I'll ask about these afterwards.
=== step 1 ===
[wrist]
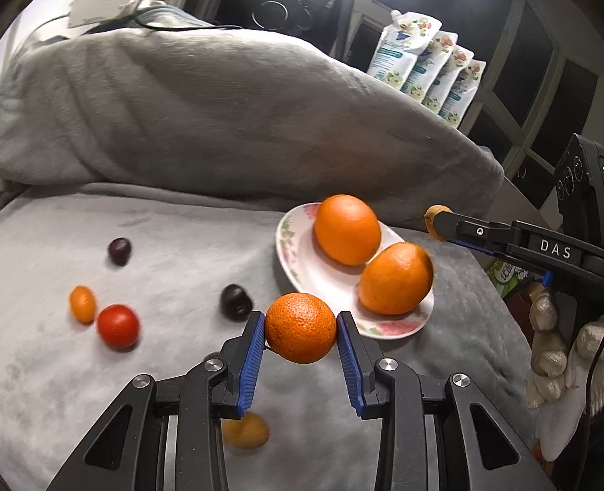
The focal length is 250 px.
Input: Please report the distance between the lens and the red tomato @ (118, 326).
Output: 119mm
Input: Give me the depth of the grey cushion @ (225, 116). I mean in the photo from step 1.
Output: 206mm
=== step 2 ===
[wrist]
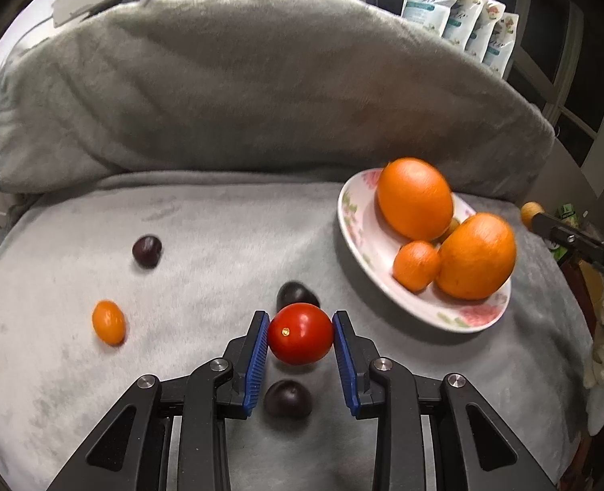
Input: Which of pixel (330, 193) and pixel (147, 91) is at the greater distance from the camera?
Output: Pixel (330, 193)
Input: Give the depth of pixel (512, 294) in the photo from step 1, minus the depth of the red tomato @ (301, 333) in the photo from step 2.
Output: 462mm
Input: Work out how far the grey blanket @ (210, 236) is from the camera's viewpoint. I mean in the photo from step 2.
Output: 183mm
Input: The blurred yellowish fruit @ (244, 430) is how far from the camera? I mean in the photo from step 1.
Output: 108mm
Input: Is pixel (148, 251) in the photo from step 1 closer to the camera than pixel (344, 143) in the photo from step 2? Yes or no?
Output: Yes
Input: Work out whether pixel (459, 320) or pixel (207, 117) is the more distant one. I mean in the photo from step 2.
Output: Pixel (207, 117)
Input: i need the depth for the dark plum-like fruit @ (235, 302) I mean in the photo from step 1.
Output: 170mm
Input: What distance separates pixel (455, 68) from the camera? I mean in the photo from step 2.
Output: 170mm
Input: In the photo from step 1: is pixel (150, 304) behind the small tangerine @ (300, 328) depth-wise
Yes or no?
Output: Yes
